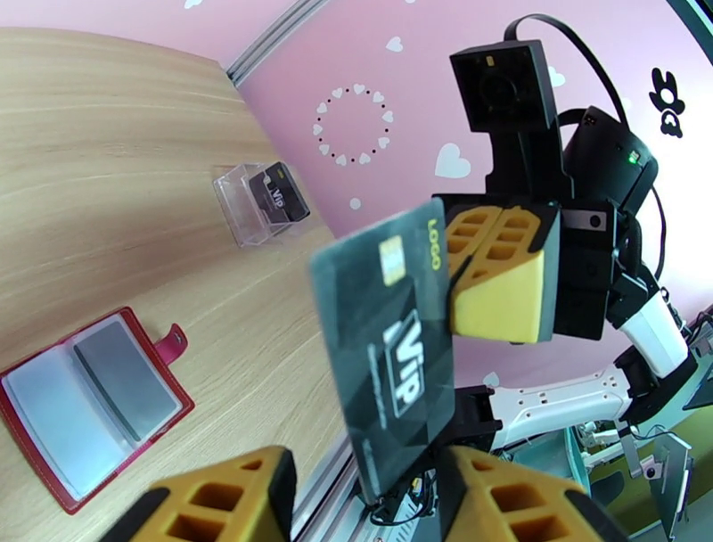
Query: Need the closer of point column 50, row 207 and point column 200, row 149 to the camera.
Result: Point column 50, row 207.
Query: Next, the distance between point column 232, row 35 and point column 135, row 374. Round it.
Result: 70 cm.
Query: Guess how far point column 135, row 374 is from the lens. Round it.
Result: 24 cm.
Query: Please tell me the depth of point column 243, row 354 as seen from the camera. Round it.
Result: 36 cm.
Query: please estimate depth for point column 220, row 285
Round it.
Result: 39 cm.
Query: So which is further, point column 221, row 155 or point column 232, row 35?
Result: Point column 232, row 35.
